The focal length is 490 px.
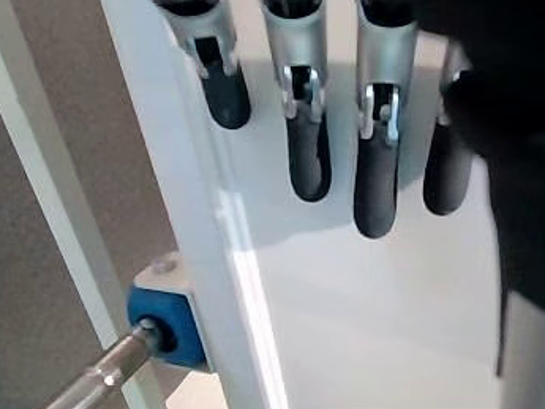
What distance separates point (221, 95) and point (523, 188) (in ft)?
0.402

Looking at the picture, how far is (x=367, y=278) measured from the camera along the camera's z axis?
185 millimetres

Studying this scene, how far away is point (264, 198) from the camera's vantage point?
194 mm

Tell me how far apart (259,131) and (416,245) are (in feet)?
0.222

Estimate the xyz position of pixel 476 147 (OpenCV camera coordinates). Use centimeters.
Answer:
(2.6, -0.7, 6.2)

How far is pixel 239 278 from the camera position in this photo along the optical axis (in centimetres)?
20.8

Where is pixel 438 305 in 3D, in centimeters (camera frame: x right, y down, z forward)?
(6.1, 3.7, 17.4)

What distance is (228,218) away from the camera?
20.2 cm

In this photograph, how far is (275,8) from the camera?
0.134 m

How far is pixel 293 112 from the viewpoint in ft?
0.509

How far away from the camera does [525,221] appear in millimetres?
58

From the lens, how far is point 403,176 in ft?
0.532

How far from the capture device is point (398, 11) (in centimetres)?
12.0

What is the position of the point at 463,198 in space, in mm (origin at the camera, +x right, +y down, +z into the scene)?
(60, -3, 153)

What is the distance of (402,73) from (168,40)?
8.9 cm

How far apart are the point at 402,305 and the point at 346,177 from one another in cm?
5.3
